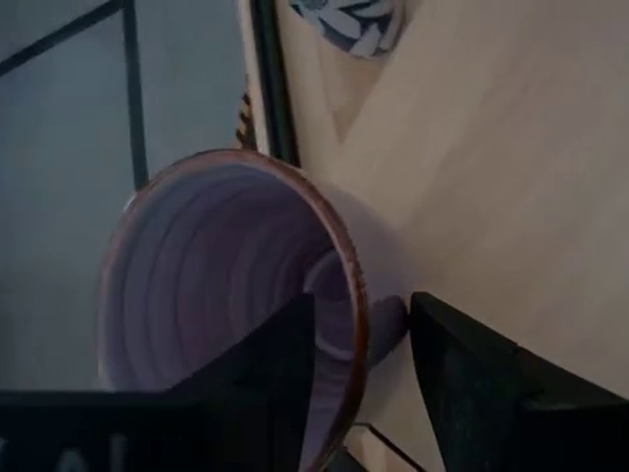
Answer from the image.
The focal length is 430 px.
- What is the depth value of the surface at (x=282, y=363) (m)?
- 0.068m
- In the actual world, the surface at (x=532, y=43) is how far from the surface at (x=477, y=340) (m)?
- 0.148m
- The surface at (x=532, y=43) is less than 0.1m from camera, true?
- no
